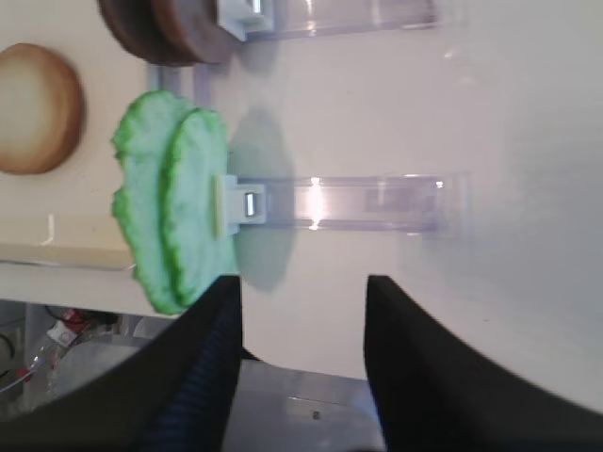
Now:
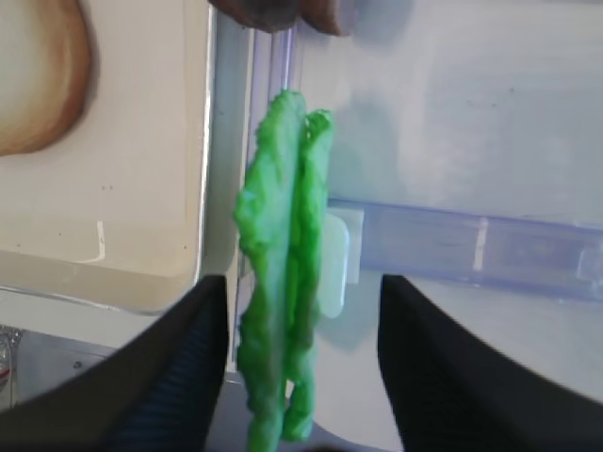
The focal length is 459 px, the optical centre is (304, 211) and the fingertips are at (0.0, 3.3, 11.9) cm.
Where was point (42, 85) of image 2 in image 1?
[50, 123]
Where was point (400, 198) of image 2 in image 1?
[291, 173]
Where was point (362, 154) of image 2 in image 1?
[260, 146]
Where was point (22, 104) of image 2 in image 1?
[37, 138]
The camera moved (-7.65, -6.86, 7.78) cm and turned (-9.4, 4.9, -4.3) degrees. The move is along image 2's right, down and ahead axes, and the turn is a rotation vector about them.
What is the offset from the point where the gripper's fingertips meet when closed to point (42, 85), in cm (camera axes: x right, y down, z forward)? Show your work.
In image 1: (50, 123)
Lens distortion: small
Corrected for the turn = (50, 123) rotated by (9.4, -4.9, 4.3) degrees = (-8, 11)
Disparity in y = 11 - 85 = -74 px
Pixels from centre = 11 - 211 = -200 px
Depth = (focal length · move down - pixels from centre · move ahead) / disparity = (459 · (-6.86) - (-200) · 7.78) / (-74) = (-3148.74 - (-1556)) / (-74) = -1592.74 / (-74) = 21.5 cm
Right of the camera ≈ -12.1 cm
Down from the camera ≈ -5.9 cm
From the fingertips = (right, down, depth) - fingertips = (-12.1, -5.9, 21.5) - (0.0, 3.3, 11.9) = (-12.1, -9.2, 9.6) cm
If I closed now, would that point be between the fingertips? no
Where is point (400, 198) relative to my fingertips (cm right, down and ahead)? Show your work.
In image 1: (291, 173)
Lens distortion: small
Corrected for the turn = (291, 173) rotated by (9.4, -4.9, 4.3) degrees = (256, 93)
Disparity in x = 256 - 400 = -144 px
Pixels from centre = 256 - 304 = -48 px
Depth = (focal length · move right - pixels from centre · move ahead) / disparity = (459 · (-7.65) - (-48) · 7.78) / (-144) = (-3511.35 - (-373.44)) / (-144) = -3137.91 / (-144) = 21.8 cm
Right of the camera = (x - centre x) · depth / focal length = (400 - 304) · 21.8 / 459 = 4.6 cm
Down from the camera = (y - centre y) · depth / focal length = (198 - 211) · 21.8 / 459 = -0.6 cm
From the fingertips = (right, down, depth) - fingertips = (4.6, -0.6, 21.8) - (0.0, 3.3, 11.9) = (4.6, -3.9, 9.9) cm
If I closed now, would that point be between the fingertips? no
